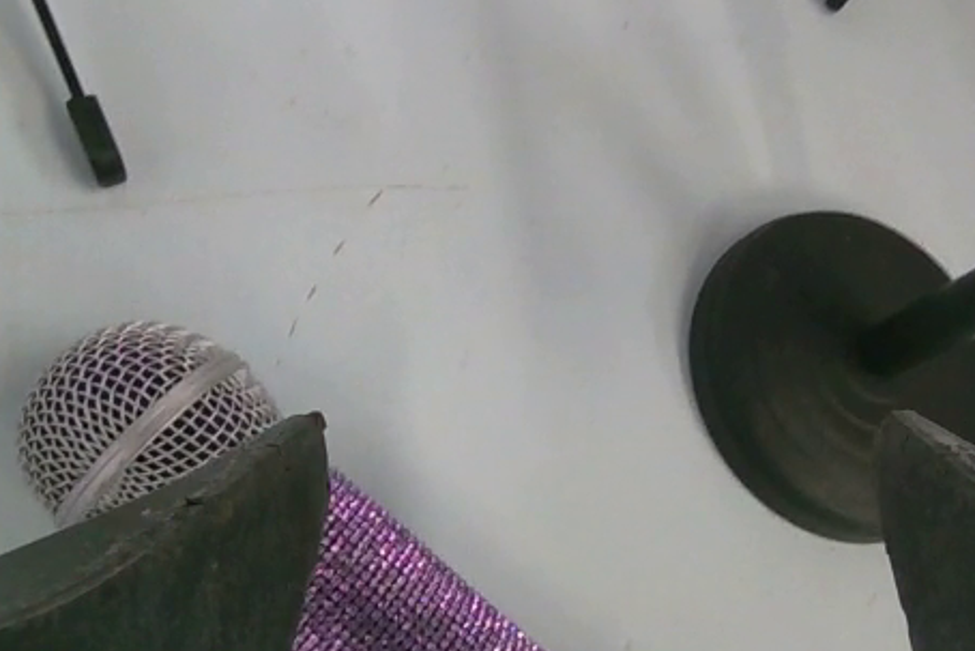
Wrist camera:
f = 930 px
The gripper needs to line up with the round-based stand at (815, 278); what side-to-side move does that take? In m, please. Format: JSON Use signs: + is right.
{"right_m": 0.067}

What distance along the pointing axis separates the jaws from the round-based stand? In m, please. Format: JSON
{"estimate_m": 0.120}

